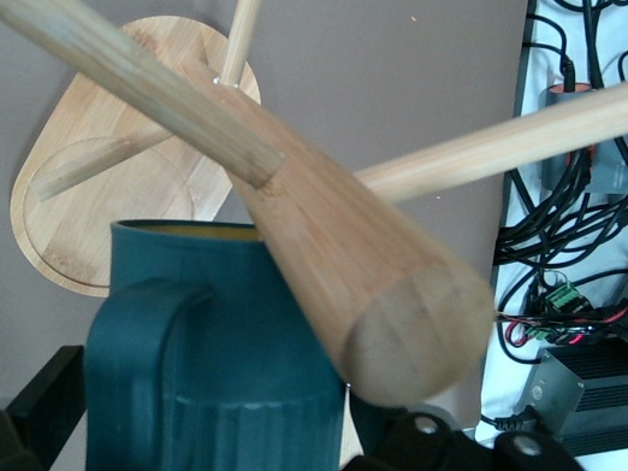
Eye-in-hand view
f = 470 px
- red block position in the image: Red block not found.
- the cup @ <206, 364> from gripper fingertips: 0.06 meters.
